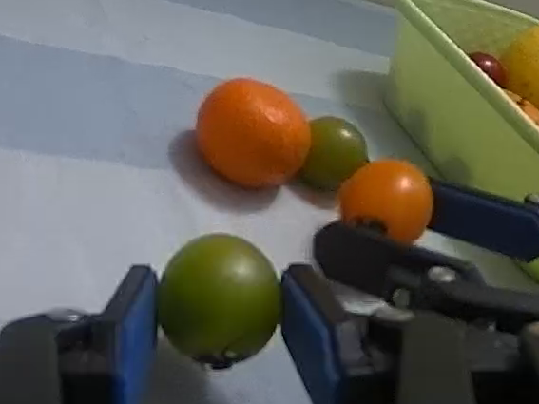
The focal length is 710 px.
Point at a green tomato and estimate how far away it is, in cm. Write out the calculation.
Pixel: (218, 307)
Opposite edges: (219, 233), (219, 369)
Apparent size = 369 − 233 = 136 px
Physical size ≈ 2.9 cm
Depth = focal length × physical size / apparent size = 710 × 2.9 / 136 = 15.1 cm
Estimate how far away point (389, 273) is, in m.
0.188
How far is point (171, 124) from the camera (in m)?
0.249
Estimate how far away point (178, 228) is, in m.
0.208
